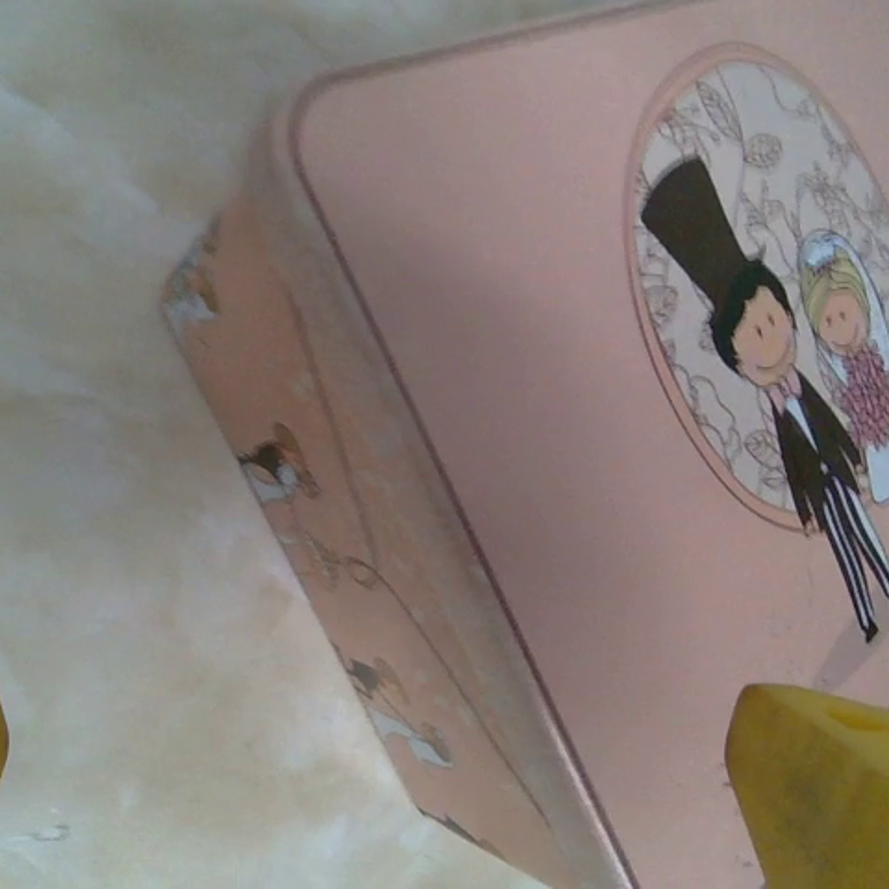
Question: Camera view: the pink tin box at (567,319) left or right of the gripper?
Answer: For the pink tin box at (567,319), it's right.

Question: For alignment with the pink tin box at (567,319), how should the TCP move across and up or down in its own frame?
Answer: Go 3.8 centimeters right and 3.3 centimeters up.

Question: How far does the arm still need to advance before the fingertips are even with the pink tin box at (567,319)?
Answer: 6.7 centimeters along the approach axis.

